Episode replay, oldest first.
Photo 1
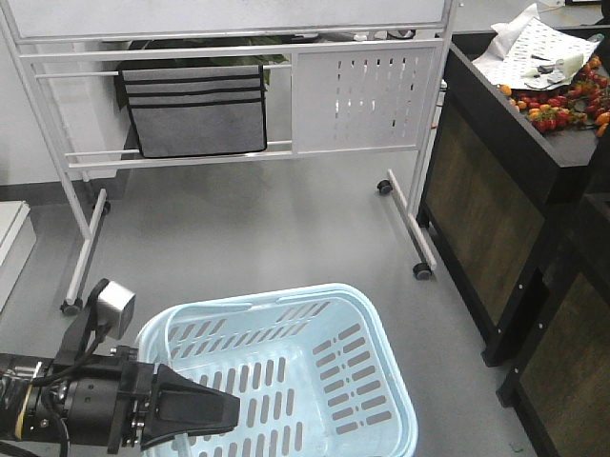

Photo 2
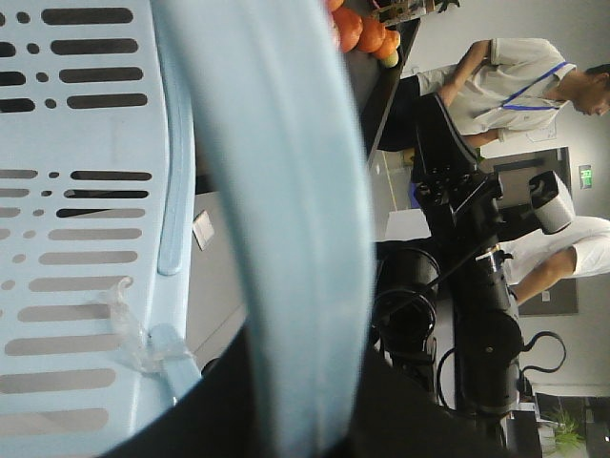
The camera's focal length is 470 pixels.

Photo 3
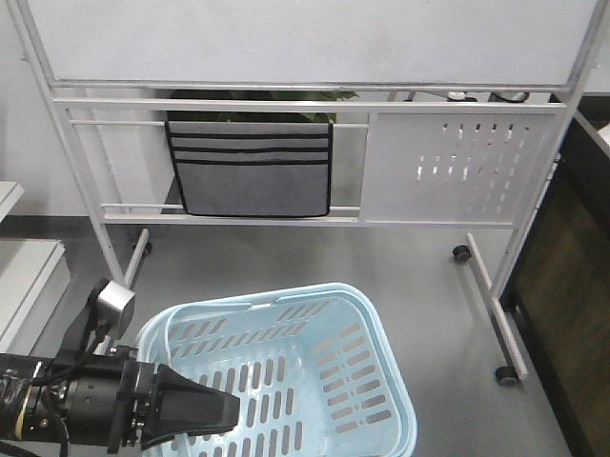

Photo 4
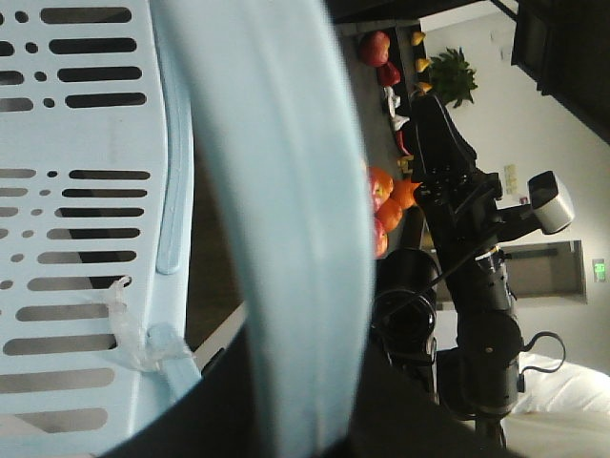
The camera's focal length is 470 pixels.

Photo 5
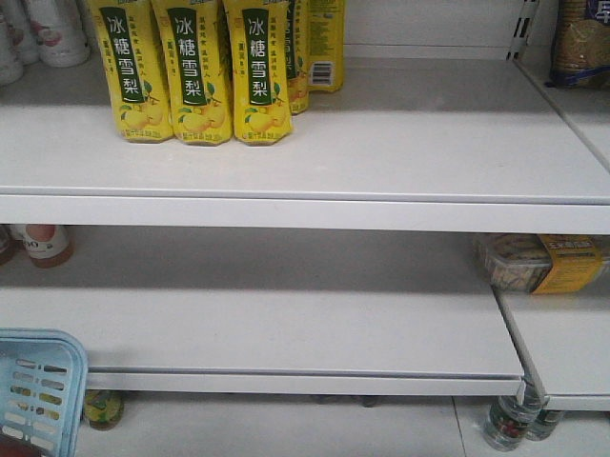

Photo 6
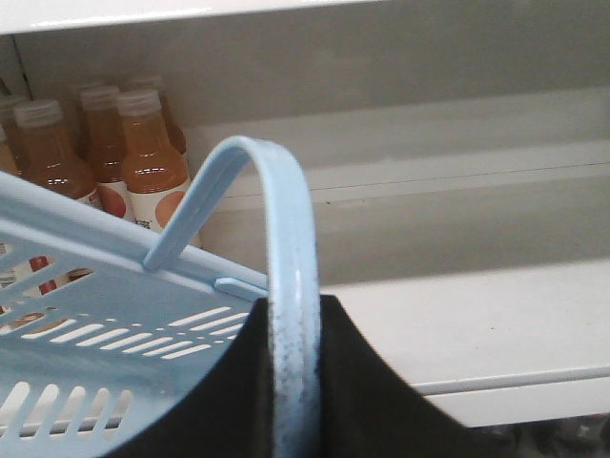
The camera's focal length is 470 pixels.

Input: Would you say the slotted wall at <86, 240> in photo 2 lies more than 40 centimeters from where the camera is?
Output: no
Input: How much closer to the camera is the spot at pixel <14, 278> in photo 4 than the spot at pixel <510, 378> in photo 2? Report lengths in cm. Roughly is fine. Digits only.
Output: 14
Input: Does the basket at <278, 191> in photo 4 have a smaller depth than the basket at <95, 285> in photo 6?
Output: yes
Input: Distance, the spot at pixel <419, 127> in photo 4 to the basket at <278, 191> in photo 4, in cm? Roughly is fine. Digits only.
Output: 36
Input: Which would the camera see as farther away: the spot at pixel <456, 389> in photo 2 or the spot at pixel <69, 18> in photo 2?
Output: spot at pixel <456, 389> in photo 2
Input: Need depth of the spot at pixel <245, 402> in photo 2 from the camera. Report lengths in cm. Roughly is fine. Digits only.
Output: 7
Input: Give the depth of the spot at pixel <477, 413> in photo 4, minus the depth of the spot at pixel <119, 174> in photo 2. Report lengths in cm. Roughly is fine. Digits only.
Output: 11
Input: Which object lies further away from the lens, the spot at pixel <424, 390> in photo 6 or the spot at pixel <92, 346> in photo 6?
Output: spot at pixel <424, 390> in photo 6
